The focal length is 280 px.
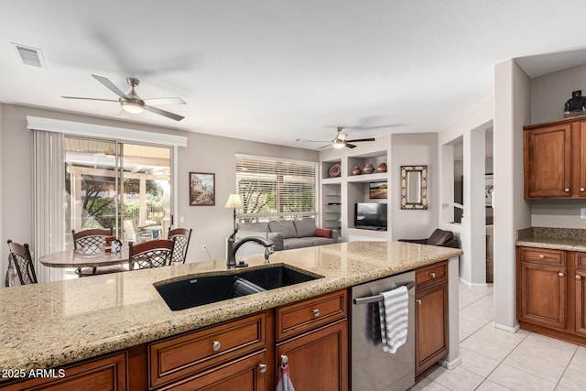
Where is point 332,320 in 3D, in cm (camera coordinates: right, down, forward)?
(21, 66, 147)

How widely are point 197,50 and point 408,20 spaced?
1.84 meters

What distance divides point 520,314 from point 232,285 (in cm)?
304

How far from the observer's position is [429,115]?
15.1 feet

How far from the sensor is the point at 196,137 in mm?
5523

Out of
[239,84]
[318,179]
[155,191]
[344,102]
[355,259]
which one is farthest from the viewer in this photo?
[318,179]

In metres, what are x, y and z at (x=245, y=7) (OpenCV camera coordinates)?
(-0.34, -1.36, 2.02)

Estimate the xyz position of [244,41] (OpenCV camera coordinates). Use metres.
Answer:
(-0.43, -1.35, 2.44)

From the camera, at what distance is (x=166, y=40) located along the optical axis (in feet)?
7.91

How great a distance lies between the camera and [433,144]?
222 inches

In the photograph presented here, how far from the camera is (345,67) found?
2.93 m

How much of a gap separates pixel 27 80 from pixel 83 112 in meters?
1.16

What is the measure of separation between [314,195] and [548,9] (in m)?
5.88

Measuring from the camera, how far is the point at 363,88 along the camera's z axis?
3482mm

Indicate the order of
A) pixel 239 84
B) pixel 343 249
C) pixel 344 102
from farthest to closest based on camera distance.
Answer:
pixel 344 102 > pixel 239 84 > pixel 343 249

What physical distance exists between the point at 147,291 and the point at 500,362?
2.79 m

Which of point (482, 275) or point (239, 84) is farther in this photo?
point (482, 275)

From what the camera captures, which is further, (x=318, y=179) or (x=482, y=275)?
(x=318, y=179)

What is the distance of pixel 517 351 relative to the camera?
251 cm

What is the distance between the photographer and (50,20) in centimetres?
212

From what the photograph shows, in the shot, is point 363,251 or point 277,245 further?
point 277,245

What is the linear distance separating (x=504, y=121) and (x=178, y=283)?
340 centimetres

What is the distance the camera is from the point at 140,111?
3039 millimetres
